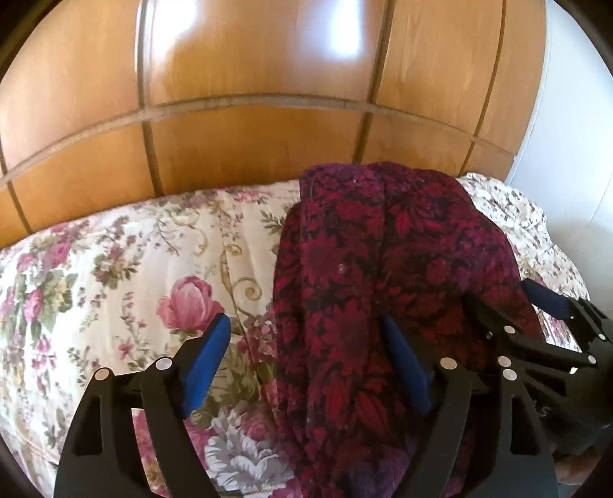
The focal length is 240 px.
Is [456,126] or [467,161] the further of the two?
[467,161]

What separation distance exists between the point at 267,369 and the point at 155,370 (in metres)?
0.131

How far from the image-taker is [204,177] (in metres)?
0.378

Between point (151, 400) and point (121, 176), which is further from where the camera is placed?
point (121, 176)

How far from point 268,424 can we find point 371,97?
1.616ft

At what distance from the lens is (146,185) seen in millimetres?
342

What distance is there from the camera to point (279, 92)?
1.027ft

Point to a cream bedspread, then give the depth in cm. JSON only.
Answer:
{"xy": [134, 268], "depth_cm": 22.6}

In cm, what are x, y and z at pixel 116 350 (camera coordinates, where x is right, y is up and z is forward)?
(-18.0, -9.1, 15.5)

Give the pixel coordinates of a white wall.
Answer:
[567, 134]

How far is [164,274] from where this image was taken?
0.752 ft

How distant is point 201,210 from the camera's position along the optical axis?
0.313m

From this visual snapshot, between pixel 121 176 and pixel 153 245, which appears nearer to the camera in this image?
pixel 153 245

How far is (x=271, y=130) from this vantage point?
0.358 metres

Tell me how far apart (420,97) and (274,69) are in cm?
30.1

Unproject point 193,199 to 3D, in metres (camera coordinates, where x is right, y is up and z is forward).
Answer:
(-0.181, 0.088, 0.343)

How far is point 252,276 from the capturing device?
0.248m

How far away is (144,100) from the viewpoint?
0.242 metres

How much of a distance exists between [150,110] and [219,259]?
0.274 meters
